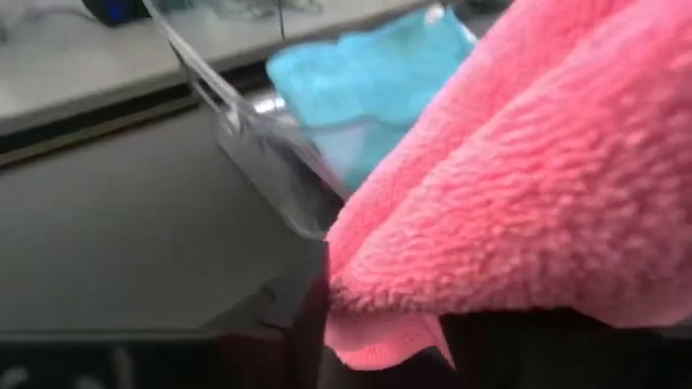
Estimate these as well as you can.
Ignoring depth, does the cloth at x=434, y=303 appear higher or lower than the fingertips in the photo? lower
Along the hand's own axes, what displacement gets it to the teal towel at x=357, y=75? 0.005 m left, 0.053 m up, 0.183 m forward
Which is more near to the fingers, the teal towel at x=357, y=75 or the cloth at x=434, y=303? the cloth
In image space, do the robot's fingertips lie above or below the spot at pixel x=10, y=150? below
